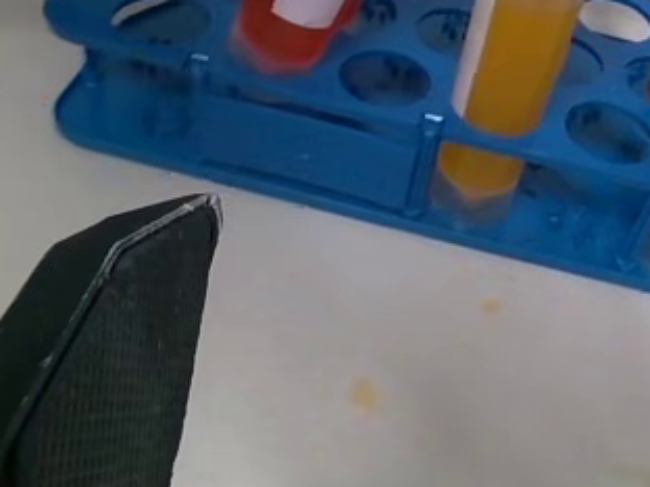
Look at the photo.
Tell me the distance between the camera and the yellow-filled tube seen at x=526, y=19.
=> 7.6 inches
I need to know which is nearer the camera, the spot at x=188, y=340 or the spot at x=263, y=213.
=> the spot at x=188, y=340
Report the depth value at the spot at x=544, y=182.
=> 10.2 inches
The spot at x=46, y=413 and the spot at x=251, y=227: which is further from the camera?
=> the spot at x=251, y=227
Is the spot at x=198, y=17 nearer the camera than the spot at x=469, y=96, or is it the reverse?
=> the spot at x=469, y=96
What's the length of the vector from the yellow-filled tube seen at x=526, y=19 to the spot at x=263, y=213?
=> 4.5 inches
